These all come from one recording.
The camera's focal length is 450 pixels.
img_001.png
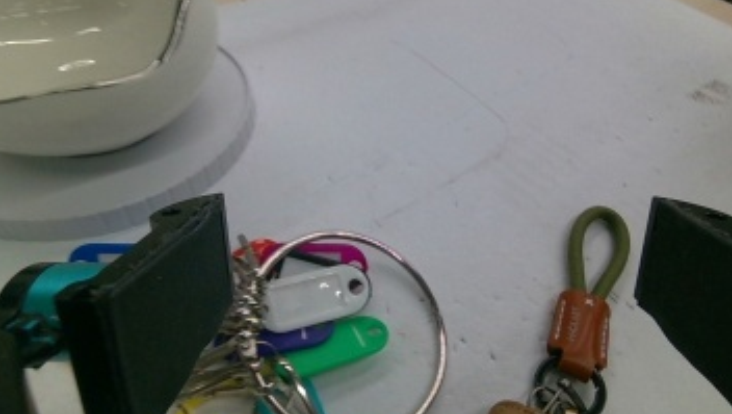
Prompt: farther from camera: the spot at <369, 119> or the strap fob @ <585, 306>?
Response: The spot at <369, 119>

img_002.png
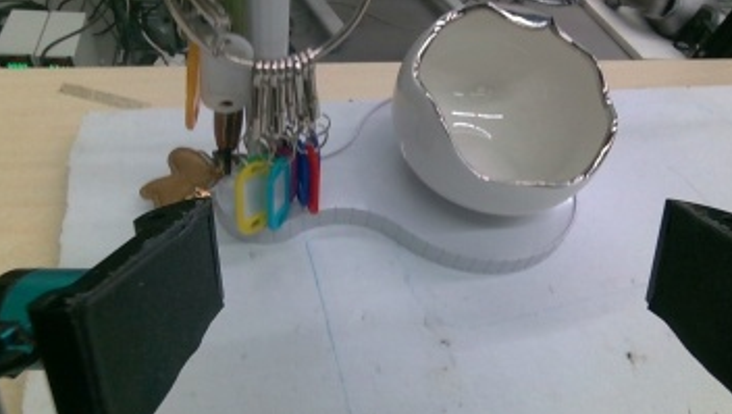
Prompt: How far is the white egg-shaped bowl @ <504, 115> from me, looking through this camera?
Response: 320mm

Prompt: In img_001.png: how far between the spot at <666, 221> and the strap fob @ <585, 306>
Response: 127mm

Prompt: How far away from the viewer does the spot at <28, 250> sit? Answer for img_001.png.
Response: 211mm

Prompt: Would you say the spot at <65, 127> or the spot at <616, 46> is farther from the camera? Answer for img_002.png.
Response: The spot at <616, 46>

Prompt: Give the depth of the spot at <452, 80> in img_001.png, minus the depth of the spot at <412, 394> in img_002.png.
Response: 91mm

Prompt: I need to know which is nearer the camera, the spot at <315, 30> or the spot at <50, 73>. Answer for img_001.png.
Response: The spot at <50, 73>

